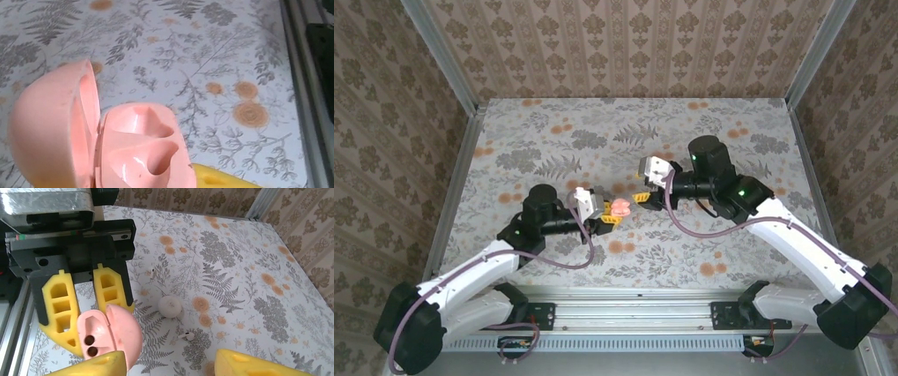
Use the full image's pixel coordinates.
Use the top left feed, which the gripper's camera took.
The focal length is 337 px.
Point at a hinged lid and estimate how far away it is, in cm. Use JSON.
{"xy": [54, 128], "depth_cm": 6.3}
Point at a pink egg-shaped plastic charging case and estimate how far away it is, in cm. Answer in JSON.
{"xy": [140, 175], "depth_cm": 7.2}
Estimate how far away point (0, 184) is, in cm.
32.5
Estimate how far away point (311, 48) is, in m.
0.470
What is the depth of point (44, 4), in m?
0.608
